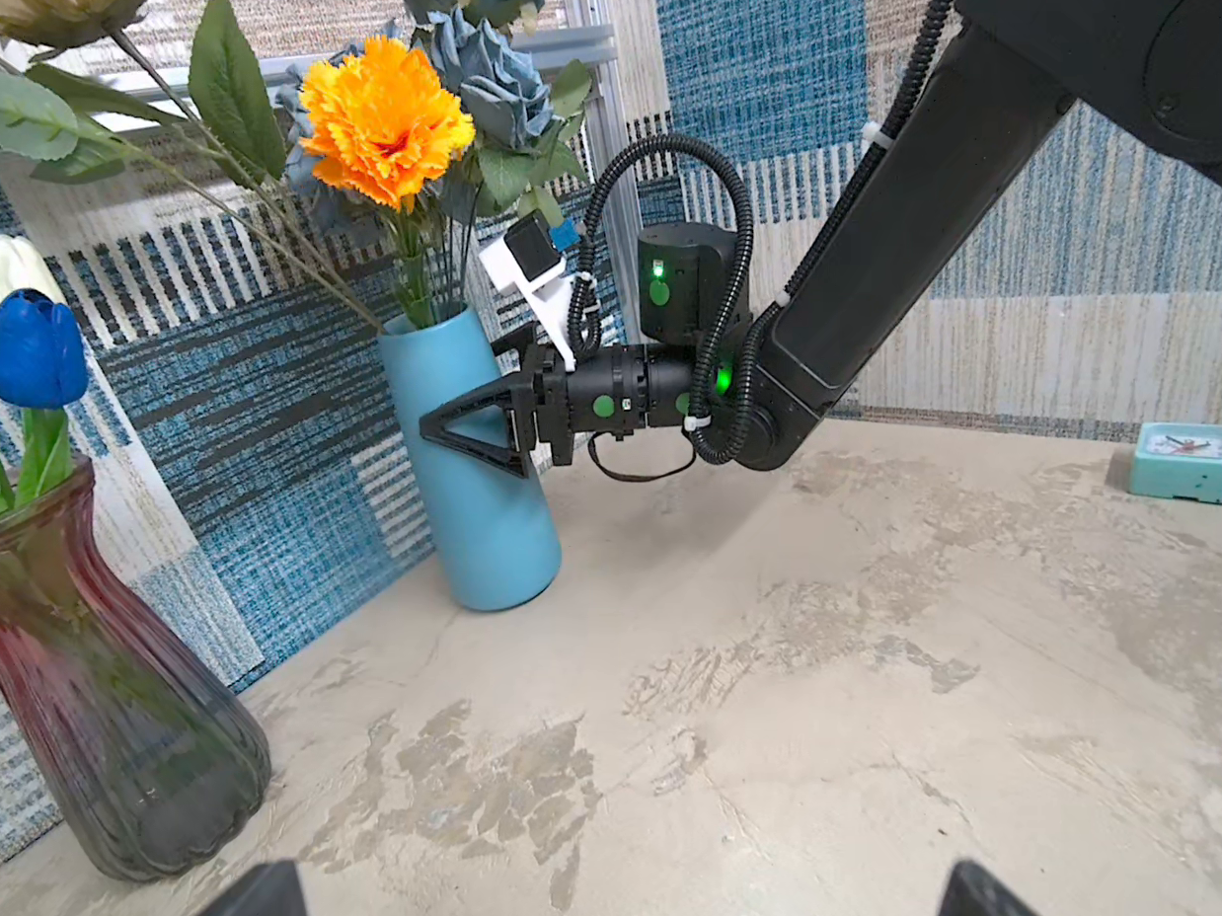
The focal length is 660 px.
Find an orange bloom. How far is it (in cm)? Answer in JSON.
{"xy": [390, 122], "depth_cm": 37.2}
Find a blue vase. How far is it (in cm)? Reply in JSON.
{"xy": [496, 537], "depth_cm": 51.5}
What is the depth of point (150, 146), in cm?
46.2
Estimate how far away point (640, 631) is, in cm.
48.6
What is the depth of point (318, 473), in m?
0.595
